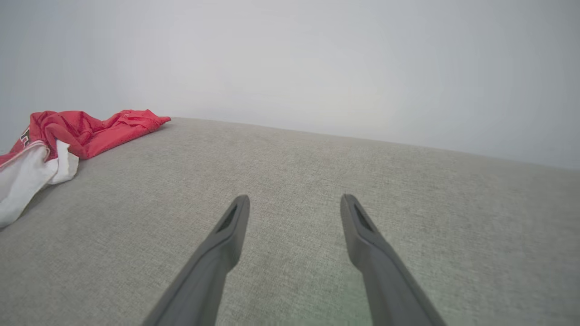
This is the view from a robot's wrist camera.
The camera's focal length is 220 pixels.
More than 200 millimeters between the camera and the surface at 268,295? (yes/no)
no

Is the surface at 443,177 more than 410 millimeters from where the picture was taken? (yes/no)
no

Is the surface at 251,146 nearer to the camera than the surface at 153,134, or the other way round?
The surface at 251,146 is closer to the camera.

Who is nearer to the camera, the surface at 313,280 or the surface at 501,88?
That would be the surface at 313,280.

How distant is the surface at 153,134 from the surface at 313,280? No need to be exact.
The distance is about 362 millimeters.

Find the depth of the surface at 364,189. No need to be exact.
211 millimeters or so.

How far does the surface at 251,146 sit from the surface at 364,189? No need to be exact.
~162 millimeters

